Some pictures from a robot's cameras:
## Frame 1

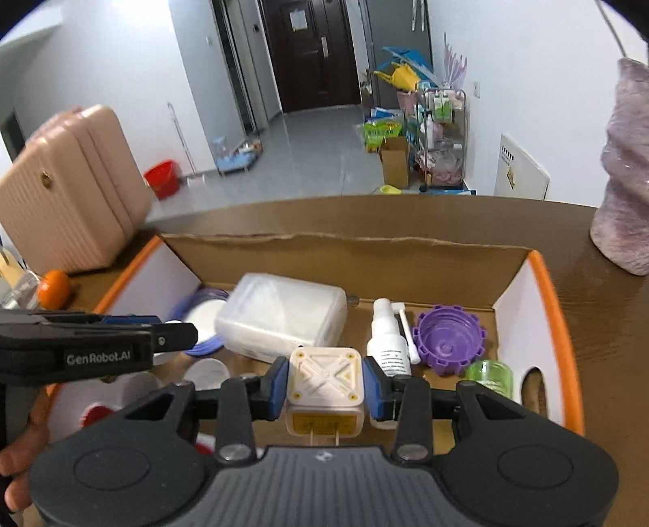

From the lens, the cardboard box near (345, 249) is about 0.2 m away.
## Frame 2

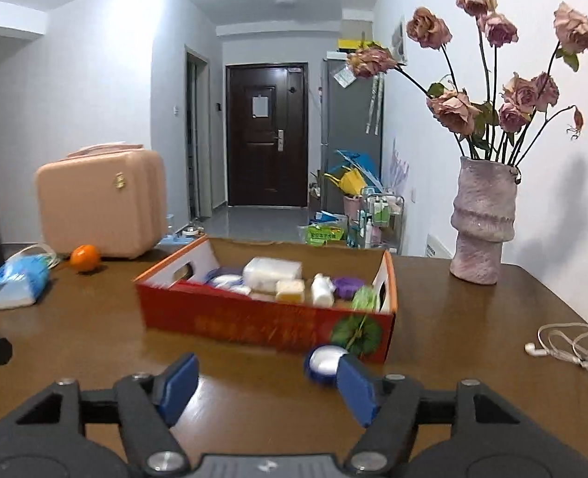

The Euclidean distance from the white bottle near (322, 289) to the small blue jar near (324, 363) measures 0.2 m.
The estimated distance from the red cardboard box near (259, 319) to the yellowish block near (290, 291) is 0.1 m.
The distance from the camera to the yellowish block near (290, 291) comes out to 0.5 m.
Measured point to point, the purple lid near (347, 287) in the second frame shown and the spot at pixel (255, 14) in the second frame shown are 4.5 m apart.
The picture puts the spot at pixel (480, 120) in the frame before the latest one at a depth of 1.2 m.
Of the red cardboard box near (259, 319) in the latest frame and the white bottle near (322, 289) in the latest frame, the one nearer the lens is the red cardboard box.
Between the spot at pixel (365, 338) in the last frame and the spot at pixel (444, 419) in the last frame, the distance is 0.3 m.
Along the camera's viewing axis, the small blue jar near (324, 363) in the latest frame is 0.3 m out.
